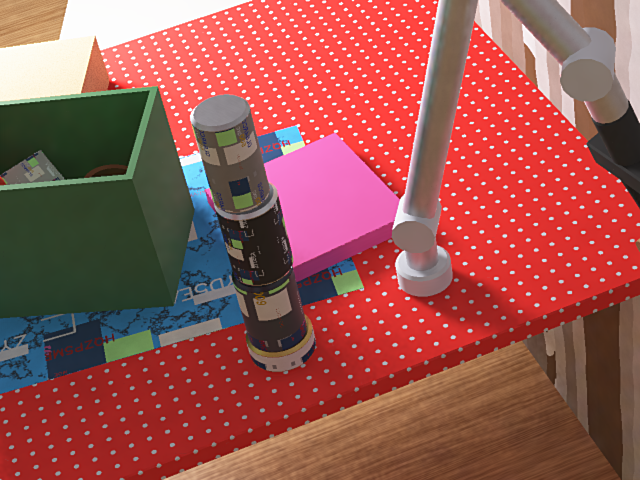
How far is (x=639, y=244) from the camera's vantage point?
1562 millimetres

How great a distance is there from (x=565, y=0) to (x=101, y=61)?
799 millimetres

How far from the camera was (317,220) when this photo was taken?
1784 mm

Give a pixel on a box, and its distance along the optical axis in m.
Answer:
(329,204), 1.805 m

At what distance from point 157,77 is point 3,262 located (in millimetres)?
575

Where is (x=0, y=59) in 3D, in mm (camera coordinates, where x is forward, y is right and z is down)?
(2129, -524, -296)

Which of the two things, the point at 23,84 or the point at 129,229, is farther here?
the point at 23,84

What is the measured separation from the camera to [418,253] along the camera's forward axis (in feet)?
5.391

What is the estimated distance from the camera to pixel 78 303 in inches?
68.88

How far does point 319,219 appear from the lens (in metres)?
1.784

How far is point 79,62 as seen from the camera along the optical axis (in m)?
2.081

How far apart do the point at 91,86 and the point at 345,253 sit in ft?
1.904

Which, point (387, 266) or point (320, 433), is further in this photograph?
point (320, 433)

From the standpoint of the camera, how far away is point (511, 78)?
2009mm

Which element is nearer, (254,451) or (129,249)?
(129,249)

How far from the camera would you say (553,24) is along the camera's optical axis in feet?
4.424

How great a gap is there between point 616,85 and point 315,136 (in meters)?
0.676

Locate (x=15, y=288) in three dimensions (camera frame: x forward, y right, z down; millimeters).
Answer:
(1739, -408, 65)
